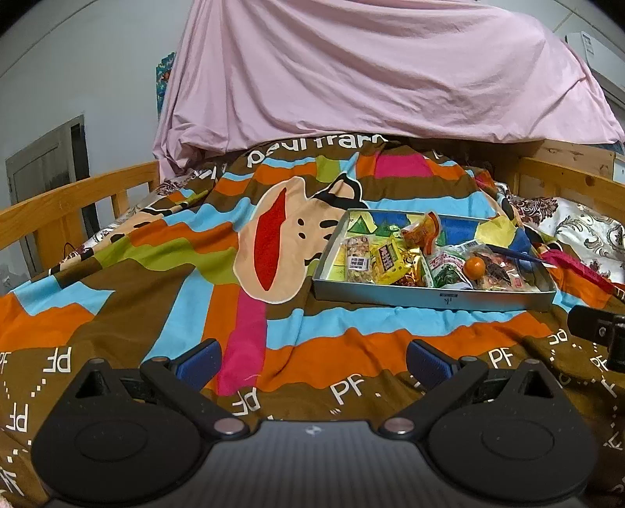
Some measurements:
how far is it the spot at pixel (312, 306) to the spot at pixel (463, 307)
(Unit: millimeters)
Approx. 199 mm
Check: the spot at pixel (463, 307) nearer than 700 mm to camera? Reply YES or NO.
YES
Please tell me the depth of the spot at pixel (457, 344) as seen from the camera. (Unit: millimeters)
Approx. 281 mm
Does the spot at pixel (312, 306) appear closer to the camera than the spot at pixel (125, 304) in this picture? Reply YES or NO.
NO
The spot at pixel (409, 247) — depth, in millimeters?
Approx. 448 mm
